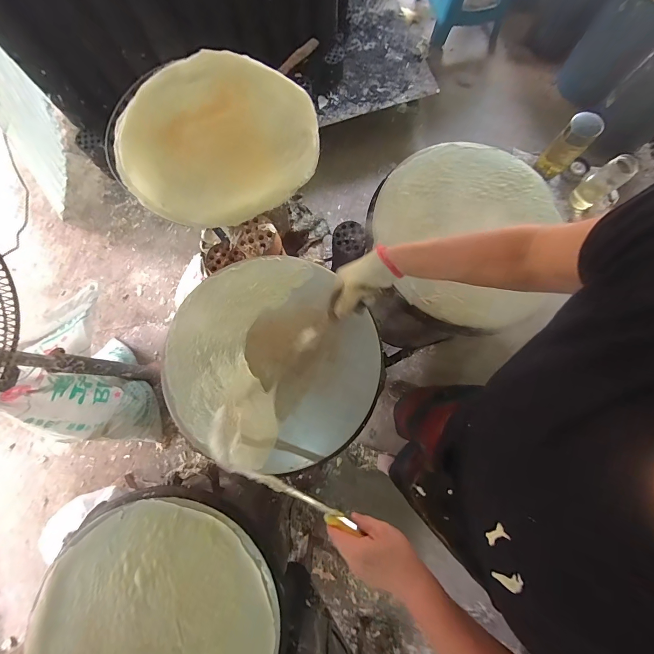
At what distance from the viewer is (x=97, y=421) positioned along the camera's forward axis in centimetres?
103.4

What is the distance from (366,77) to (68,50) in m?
1.12

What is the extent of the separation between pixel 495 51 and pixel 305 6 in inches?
43.09

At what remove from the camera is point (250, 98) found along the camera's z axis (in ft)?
2.20

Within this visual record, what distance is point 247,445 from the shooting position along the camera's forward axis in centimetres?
54.8

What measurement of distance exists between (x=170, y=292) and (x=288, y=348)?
3.462 feet

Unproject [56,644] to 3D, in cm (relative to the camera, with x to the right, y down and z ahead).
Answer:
(-40.8, 48.0, 49.7)

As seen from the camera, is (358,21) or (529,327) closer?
(529,327)

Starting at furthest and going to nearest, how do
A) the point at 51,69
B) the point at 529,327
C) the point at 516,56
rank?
the point at 516,56
the point at 51,69
the point at 529,327

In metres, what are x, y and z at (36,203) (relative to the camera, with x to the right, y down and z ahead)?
(-1.309, -0.555, 1.485)

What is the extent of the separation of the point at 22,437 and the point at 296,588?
4.125 feet

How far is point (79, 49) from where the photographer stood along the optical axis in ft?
3.48

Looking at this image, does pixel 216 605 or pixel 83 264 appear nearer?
pixel 216 605

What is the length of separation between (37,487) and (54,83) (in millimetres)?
1469

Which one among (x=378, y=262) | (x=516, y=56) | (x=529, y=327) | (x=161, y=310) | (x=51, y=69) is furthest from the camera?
(x=516, y=56)

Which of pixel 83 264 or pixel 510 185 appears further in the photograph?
pixel 83 264

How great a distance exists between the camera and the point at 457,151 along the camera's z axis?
70.5 centimetres

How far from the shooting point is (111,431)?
3.829 ft

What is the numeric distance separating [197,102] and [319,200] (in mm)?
891

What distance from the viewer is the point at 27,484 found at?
4.305 ft

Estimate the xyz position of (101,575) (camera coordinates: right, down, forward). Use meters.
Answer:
(-0.364, 0.399, 0.529)

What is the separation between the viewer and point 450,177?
2.267ft

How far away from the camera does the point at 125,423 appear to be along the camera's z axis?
119.4 centimetres
